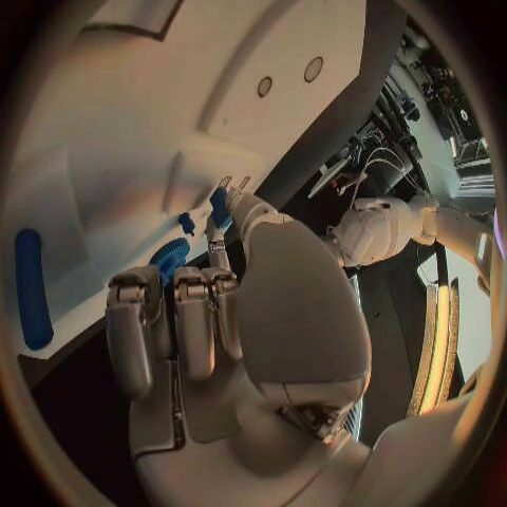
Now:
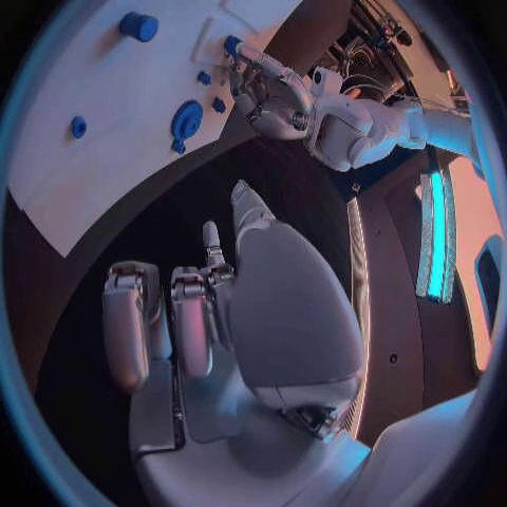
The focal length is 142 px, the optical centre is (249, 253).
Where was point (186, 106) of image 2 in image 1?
[165, 249]
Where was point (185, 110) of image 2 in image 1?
[163, 256]
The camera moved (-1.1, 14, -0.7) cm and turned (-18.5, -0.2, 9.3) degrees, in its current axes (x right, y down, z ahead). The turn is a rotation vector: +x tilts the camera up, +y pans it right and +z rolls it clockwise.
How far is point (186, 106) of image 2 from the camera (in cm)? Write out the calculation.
Same point in image 1: (165, 249)
Lens distortion: too large to triangulate
Estimated depth: about 15.6 cm
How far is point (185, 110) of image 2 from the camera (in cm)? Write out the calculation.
Same point in image 1: (163, 256)
Lens distortion: too large to triangulate
Estimated depth: about 15.7 cm
